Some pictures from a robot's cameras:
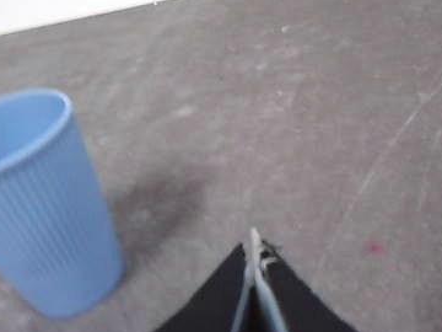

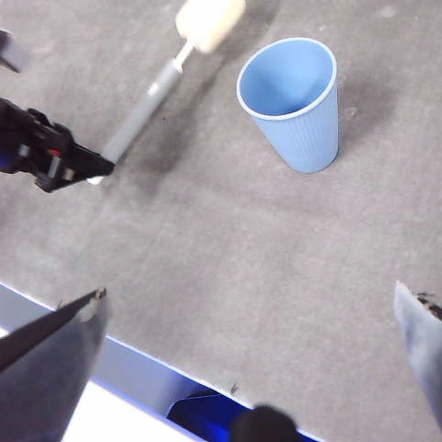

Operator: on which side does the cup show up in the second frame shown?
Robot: right
